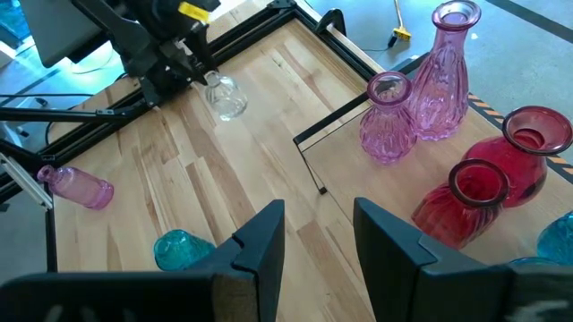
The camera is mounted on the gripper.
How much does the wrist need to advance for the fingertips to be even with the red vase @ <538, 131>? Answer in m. Approx. 0.117 m
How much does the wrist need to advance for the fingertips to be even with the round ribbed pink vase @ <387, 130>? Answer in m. Approx. 0.190 m
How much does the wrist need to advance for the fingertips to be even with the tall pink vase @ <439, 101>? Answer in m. Approx. 0.200 m
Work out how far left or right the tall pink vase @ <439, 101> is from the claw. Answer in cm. Right 13.8 cm
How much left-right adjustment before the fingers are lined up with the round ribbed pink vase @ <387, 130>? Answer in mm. Right 85 mm
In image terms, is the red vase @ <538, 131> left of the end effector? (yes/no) No
